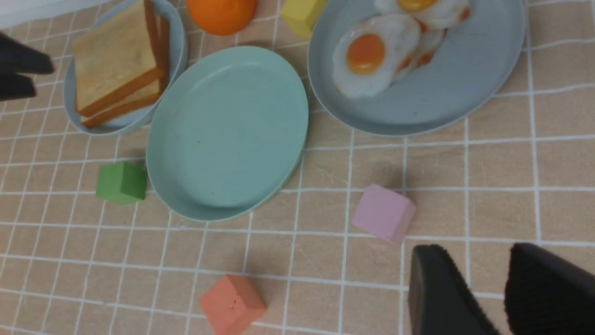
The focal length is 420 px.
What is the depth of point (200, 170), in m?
0.439
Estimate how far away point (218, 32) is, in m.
0.463
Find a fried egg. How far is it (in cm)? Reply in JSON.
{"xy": [374, 49], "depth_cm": 37.5}
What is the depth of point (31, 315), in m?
0.472
